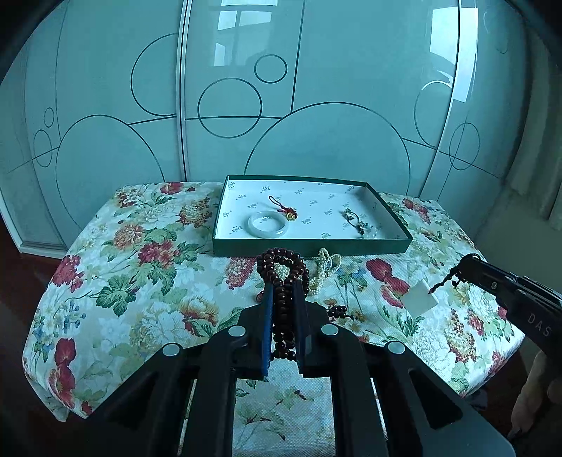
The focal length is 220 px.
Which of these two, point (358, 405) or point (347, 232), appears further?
point (347, 232)

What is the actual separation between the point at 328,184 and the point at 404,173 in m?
0.282

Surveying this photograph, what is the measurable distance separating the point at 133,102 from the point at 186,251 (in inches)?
16.46

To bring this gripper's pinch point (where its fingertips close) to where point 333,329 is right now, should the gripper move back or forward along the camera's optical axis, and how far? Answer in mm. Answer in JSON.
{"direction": "back", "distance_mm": 53}

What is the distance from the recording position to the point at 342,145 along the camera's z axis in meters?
0.496

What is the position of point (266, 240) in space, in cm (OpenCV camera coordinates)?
(-2.3, 0.6, 29.1)

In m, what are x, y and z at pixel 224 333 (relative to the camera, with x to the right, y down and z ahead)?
(-0.023, 0.038, 0.076)

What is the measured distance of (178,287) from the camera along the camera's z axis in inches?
10.00

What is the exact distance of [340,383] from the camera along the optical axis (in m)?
0.052

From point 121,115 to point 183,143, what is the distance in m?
0.206

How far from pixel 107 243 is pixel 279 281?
354 millimetres

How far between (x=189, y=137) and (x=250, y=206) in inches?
9.73

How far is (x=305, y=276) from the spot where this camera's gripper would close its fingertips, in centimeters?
2.1

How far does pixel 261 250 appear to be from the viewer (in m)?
0.302

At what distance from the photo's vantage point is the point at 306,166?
1.730 feet

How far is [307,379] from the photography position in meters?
0.183

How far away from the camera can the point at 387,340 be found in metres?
0.221

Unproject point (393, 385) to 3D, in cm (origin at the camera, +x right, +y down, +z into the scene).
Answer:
(3.6, 4.9, 5.0)

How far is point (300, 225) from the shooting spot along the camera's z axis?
38.0cm

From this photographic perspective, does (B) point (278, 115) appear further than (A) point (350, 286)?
Yes

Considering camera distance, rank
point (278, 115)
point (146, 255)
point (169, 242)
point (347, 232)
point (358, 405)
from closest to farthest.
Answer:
point (358, 405) < point (146, 255) < point (169, 242) < point (347, 232) < point (278, 115)

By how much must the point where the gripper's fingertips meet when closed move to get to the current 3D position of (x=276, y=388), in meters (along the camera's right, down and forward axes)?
(-0.007, 0.116, 0.043)

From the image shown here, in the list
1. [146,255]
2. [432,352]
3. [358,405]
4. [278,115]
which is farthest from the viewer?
[278,115]

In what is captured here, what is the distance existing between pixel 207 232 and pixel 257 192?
160mm

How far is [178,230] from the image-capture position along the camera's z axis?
0.339 meters

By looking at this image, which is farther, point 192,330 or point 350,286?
point 350,286

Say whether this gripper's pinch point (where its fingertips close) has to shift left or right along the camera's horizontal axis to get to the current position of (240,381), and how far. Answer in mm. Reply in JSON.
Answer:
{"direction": "left", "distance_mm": 43}
